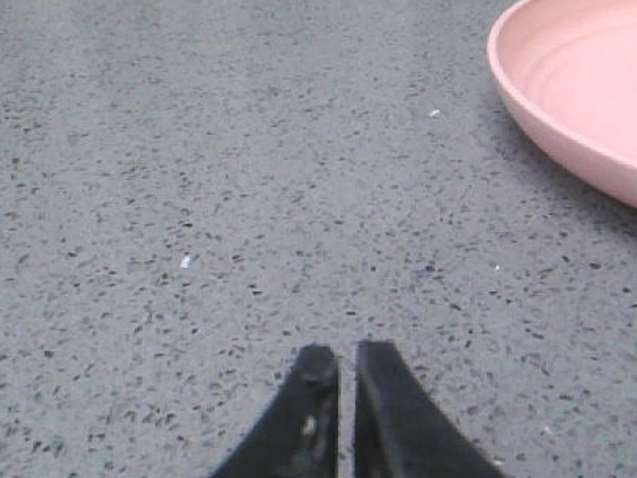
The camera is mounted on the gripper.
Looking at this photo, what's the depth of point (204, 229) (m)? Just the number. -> 0.234
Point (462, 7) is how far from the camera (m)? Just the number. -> 0.390
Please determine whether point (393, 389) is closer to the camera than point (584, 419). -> yes
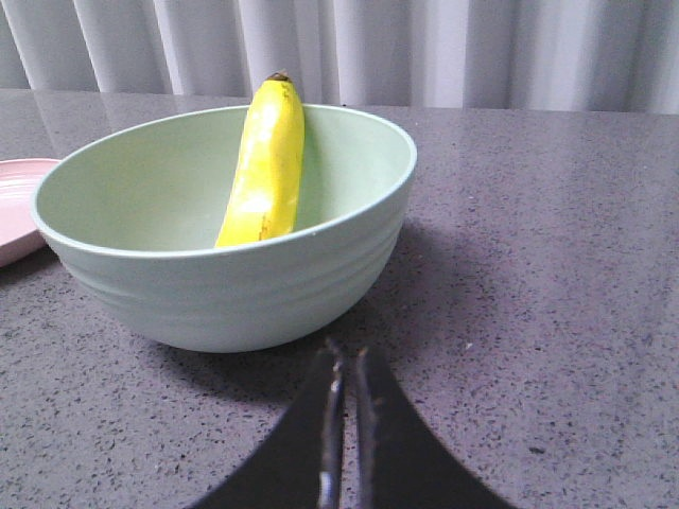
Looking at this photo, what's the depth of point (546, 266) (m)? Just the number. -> 0.337
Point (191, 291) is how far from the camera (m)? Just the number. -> 0.206
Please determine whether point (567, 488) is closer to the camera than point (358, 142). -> yes
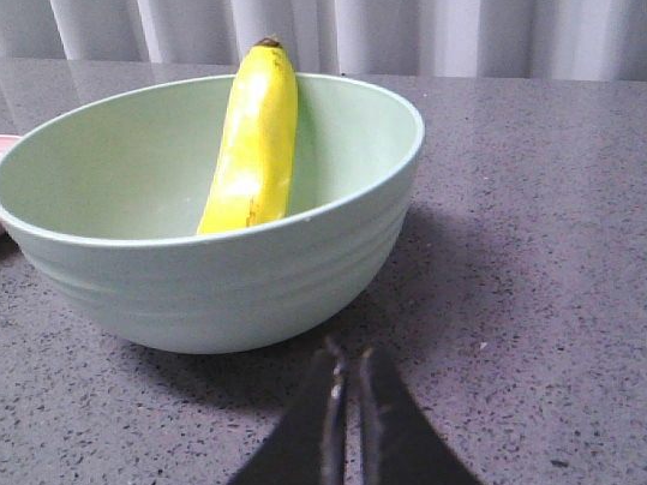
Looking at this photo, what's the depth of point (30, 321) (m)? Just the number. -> 0.322
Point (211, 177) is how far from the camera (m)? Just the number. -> 0.367
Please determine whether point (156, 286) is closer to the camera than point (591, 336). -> yes
